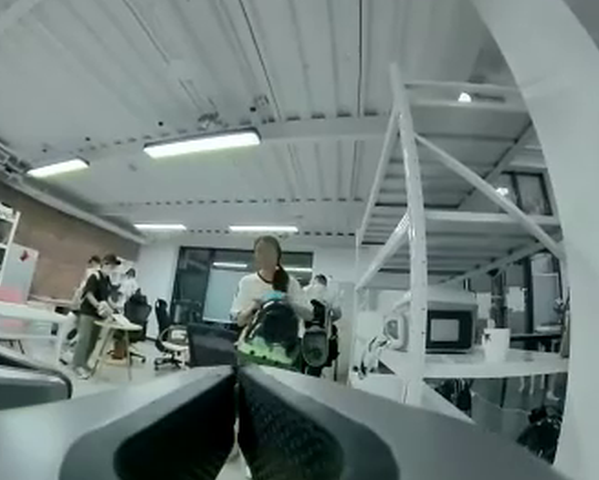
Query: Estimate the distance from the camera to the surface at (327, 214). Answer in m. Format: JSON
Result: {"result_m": 4.84}
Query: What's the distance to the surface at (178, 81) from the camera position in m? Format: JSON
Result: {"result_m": 1.99}
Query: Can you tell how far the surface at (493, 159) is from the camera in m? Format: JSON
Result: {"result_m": 1.21}
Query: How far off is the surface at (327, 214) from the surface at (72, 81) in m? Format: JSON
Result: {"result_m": 4.11}
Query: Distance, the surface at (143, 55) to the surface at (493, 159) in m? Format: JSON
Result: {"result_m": 2.42}
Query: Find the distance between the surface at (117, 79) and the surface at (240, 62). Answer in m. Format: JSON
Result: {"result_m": 1.14}
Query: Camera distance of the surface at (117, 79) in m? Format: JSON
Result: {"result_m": 1.87}
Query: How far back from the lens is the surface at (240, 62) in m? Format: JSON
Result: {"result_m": 1.87}
